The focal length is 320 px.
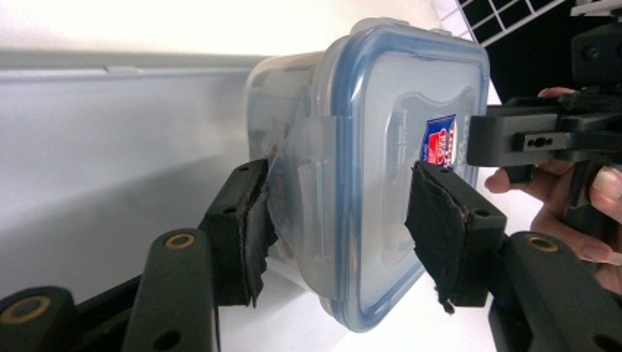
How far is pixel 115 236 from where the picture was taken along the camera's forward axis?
3.89 inches

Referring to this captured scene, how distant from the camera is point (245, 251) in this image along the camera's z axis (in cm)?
7.4

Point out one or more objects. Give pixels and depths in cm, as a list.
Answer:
- container (382, 147): 9.6 cm

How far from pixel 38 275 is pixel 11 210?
1.9 cm

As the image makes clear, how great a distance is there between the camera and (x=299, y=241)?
9.2 cm

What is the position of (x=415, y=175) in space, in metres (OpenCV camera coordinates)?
(0.032, 0.000, 0.097)

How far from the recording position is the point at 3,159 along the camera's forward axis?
87 millimetres

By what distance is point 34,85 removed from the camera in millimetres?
97

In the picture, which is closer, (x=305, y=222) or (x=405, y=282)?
(x=305, y=222)

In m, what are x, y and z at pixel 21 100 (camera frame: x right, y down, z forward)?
(-0.085, -0.022, 0.093)

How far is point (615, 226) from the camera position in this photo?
0.19m

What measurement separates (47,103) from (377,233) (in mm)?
110

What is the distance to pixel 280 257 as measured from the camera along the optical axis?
11.1cm

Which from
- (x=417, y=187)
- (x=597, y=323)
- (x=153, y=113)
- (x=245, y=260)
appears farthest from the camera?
(x=153, y=113)

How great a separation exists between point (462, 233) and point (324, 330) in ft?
0.32

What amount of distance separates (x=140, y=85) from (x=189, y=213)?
0.169 feet

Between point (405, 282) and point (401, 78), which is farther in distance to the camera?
point (405, 282)

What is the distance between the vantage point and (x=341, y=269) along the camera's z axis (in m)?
0.09
